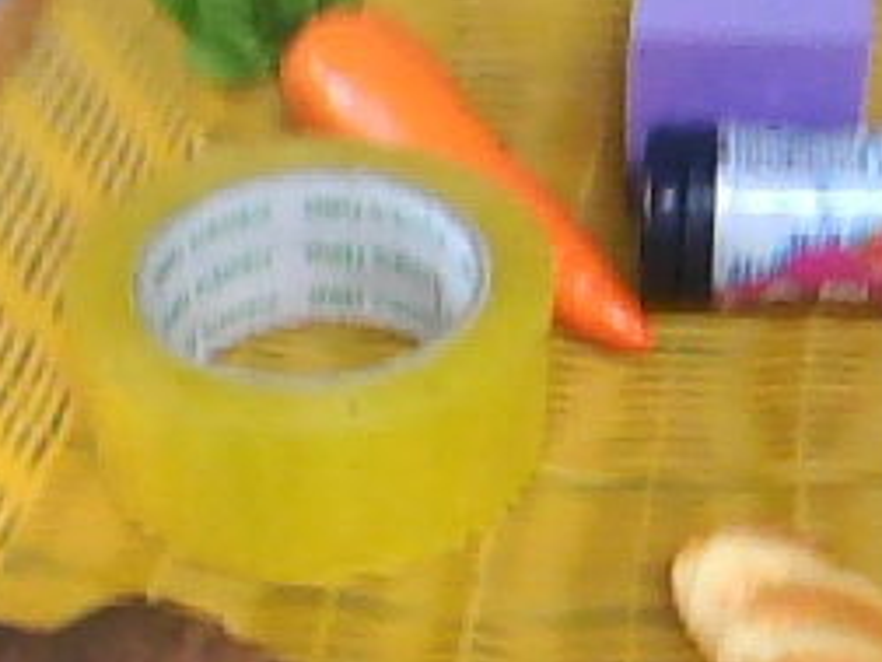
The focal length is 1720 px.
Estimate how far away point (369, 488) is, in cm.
36.4
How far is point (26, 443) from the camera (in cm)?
40.5
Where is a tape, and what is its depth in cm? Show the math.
Location: (257, 471)
Opposite edges: (71, 359), (547, 359)
Span in the image = 547 - 71 = 476 px
Physical span ≈ 10.3 cm
Depth = focal length × physical span / span in the image = 1720 × 10.3 / 476 = 37.2 cm
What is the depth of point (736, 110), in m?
0.439
